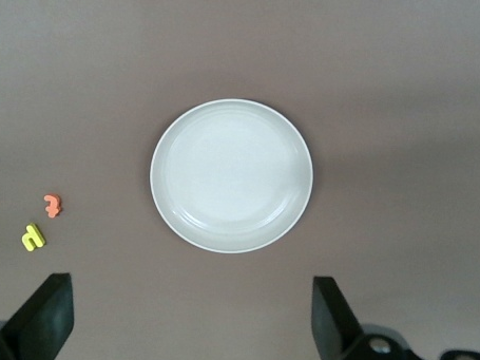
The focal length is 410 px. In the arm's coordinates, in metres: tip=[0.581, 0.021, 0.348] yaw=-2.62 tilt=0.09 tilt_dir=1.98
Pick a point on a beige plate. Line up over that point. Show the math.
Beige plate: pixel (231, 176)
Where the gripper would land: (214, 127)
Offset right in the image ≈ 0.021 m
Offset up in the image ≈ -0.064 m
Image right, in the arm's axes = (cos(yaw), sin(yaw)) = (cos(-2.62), sin(-2.62)) = (-0.867, -0.498)
Image up, in the arm's axes = (-sin(yaw), cos(yaw)) = (0.498, -0.867)
Move = offset right * image right + offset up * image up = 0.021 * (-0.867, -0.498) + (-0.064) * (0.498, -0.867) = (-0.050, 0.045) m
New position = tip + move = (0.581, 0.021) + (-0.050, 0.045) = (0.531, 0.066) m
Distance to move = sqrt((-0.050)^2 + 0.045^2) = 0.067 m
Lined up before moving (within 0.02 m)? 0.067 >= 0.02, so no
